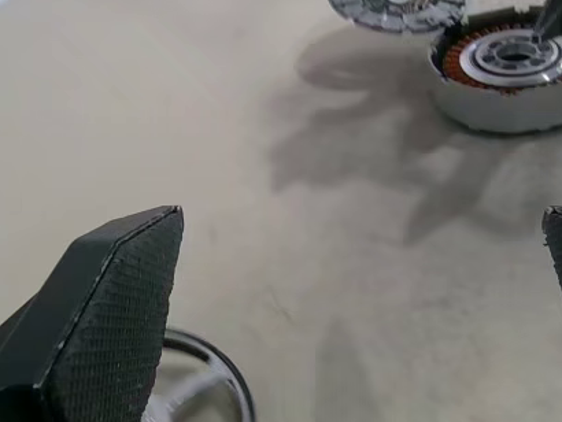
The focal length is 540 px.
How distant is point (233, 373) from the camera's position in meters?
0.196

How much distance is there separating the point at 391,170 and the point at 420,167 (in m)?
0.014

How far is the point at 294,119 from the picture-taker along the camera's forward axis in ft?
1.040

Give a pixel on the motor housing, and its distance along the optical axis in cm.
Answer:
(521, 84), 24.8 cm

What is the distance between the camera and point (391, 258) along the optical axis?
22.8 cm

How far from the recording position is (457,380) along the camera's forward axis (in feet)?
0.607

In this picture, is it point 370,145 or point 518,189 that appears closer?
point 518,189

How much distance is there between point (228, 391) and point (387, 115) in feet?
0.567

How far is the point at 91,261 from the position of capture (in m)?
0.074

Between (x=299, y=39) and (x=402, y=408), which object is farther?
(x=299, y=39)

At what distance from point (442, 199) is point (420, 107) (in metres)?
0.074

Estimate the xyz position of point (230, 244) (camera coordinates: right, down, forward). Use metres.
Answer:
(-0.023, 0.016, 0.258)

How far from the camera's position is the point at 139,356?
0.084 metres

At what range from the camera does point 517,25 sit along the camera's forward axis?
284mm

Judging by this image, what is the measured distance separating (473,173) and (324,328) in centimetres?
10.6

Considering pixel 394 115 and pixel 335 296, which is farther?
pixel 394 115

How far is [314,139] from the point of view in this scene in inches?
11.78

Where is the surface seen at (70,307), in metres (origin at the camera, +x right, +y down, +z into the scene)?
(-0.025, 0.012, 0.067)
